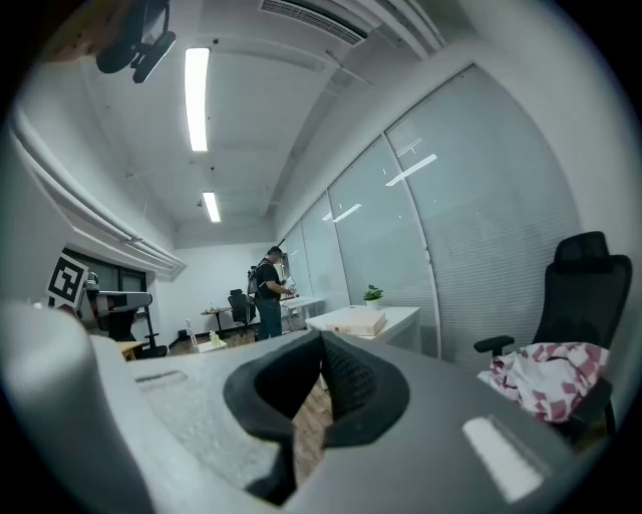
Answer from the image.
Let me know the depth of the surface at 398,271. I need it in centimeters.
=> The depth is 131.6 cm.
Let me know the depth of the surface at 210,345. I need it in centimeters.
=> The depth is 163.5 cm.
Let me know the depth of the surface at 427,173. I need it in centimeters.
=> The depth is 98.4 cm.
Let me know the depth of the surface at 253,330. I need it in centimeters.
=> The depth is 355.1 cm.
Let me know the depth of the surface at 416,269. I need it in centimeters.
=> The depth is 116.2 cm.
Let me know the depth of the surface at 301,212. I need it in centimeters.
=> The depth is 300.8 cm.
